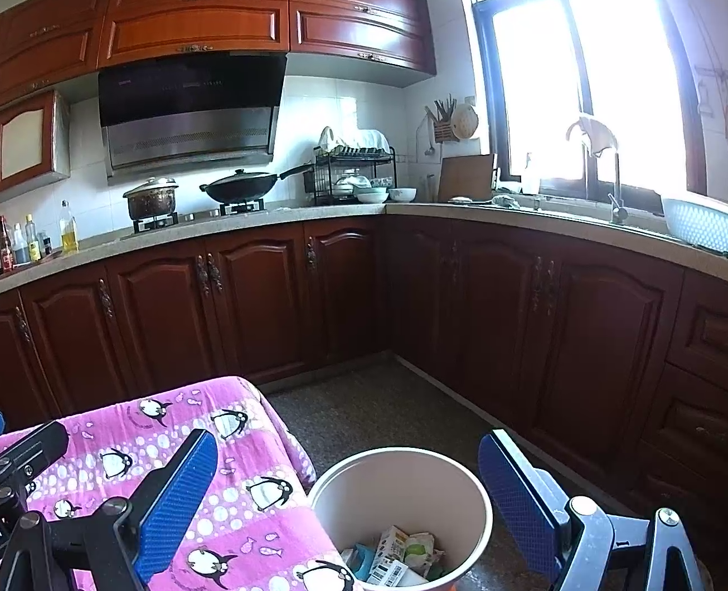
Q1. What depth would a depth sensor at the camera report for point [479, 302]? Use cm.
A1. 117 centimeters.

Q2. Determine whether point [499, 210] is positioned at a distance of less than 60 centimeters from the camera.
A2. No.

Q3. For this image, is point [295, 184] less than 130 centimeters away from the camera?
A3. No.

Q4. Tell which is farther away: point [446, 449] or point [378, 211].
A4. Point [378, 211].

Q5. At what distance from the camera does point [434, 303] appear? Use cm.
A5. 140 centimeters.

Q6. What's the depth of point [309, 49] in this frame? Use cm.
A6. 139 centimeters.

